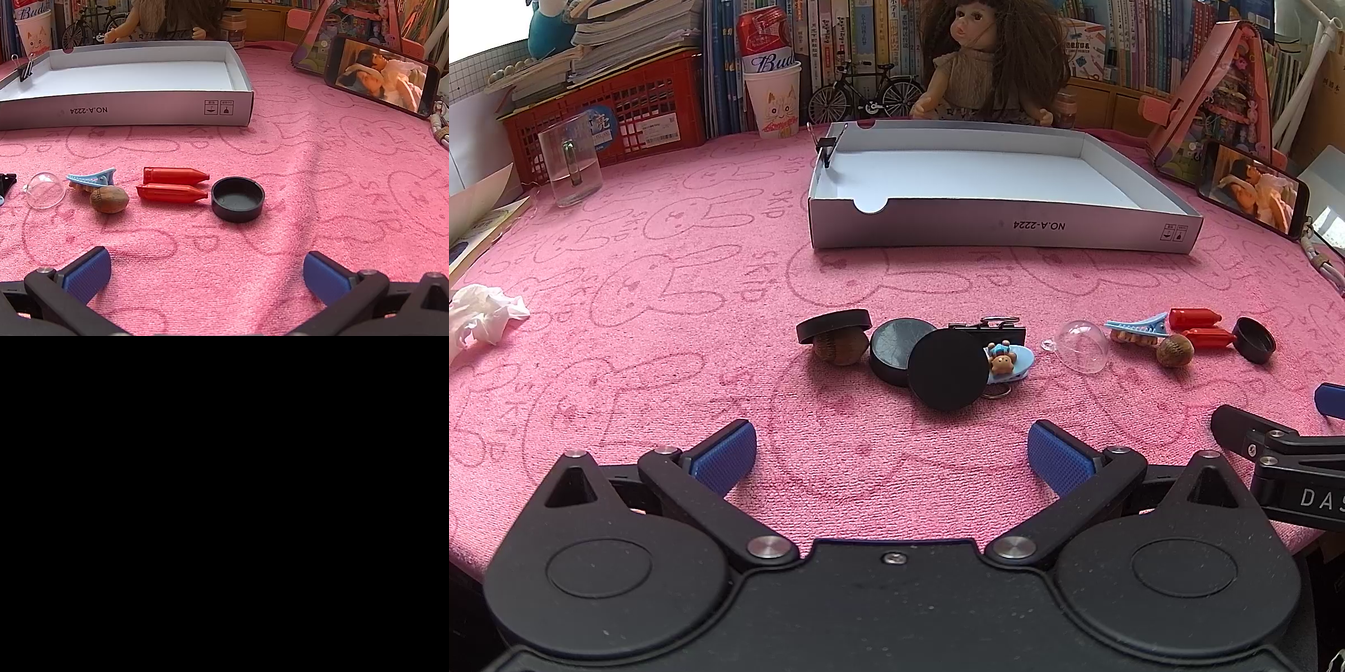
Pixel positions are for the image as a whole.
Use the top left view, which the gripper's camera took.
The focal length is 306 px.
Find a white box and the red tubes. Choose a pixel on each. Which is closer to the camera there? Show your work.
White box: at (115, 111), depth ≈ 26.7 cm
Red tubes: at (173, 186), depth ≈ 19.6 cm
Comparison: 19.6 < 26.7
Closer: red tubes
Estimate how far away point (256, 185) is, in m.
0.197
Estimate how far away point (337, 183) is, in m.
0.220
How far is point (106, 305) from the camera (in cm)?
13.6
